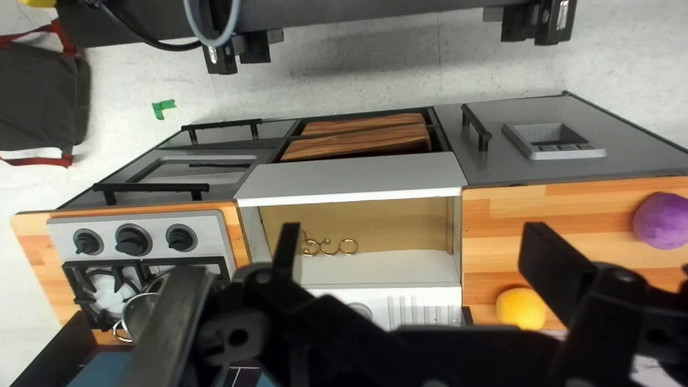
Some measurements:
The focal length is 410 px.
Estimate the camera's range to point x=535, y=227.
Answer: 6.0 in
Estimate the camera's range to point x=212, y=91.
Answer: 45.0 in
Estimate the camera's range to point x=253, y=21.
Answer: 13.9 in
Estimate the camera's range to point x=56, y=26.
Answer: 40.8 in
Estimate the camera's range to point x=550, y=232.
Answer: 5.8 in
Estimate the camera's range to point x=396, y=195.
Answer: 23.3 in
